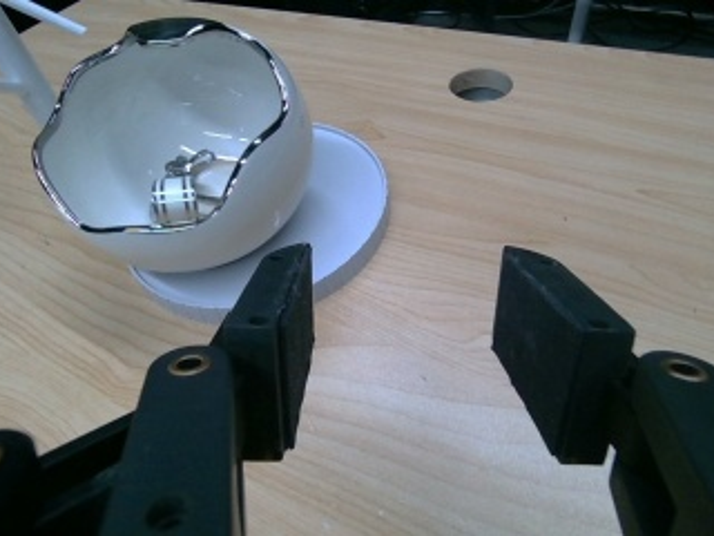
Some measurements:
**Question:** How far from the surface at (659, 445) is the bowl located at (186, 157)?
**Answer:** ~29.2 cm.

**Question:** How far from the surface at (458, 99) is the surface at (210, 327)?
**Answer:** ~25.6 cm.

**Question:** How far from the surface at (547, 492) is the surface at (465, 347)?
**Answer:** ~7.3 cm.

**Question:** How far from the surface at (23, 266) is the surface at (581, 222)?
**Answer:** ~35.1 cm.

**Question:** distance camera the bowl located at (186, 157)
**Answer:** ~29.8 cm.

**Question:** The surface at (210, 327) or the surface at (23, 266): which one is farther away from the camera?
**Answer:** The surface at (23, 266).

